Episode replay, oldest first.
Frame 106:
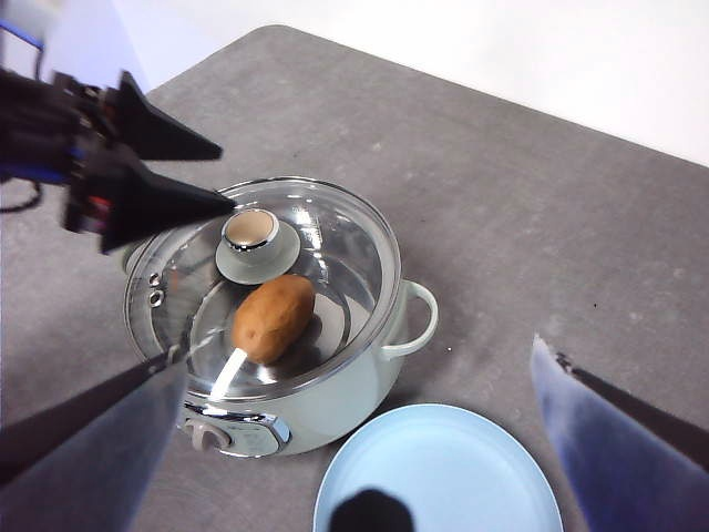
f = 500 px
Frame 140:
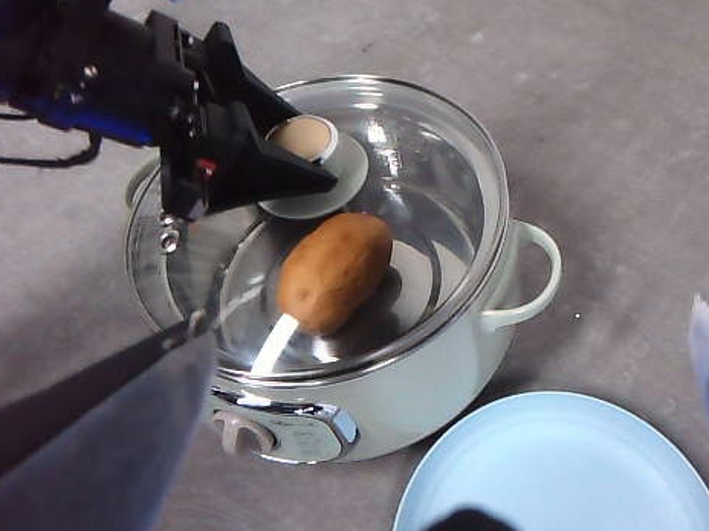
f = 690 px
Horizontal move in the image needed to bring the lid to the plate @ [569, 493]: right.
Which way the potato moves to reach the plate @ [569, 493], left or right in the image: right.
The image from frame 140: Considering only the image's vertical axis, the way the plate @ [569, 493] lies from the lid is down.
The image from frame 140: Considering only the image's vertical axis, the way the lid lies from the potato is up.
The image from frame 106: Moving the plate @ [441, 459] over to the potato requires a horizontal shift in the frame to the left.
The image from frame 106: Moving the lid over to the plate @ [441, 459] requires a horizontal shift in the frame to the right.
